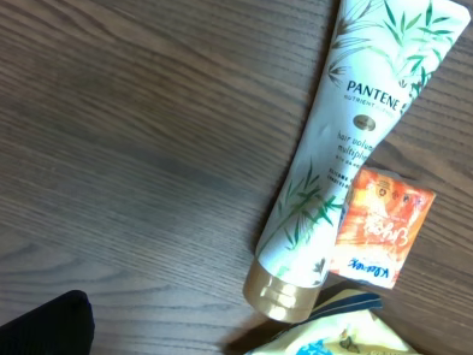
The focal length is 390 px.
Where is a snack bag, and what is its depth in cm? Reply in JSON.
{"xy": [389, 205], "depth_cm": 24.7}
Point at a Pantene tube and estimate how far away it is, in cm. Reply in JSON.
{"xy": [400, 25], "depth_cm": 21.3}
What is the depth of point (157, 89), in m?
0.239
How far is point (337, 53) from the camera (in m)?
0.217
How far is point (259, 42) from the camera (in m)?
0.236
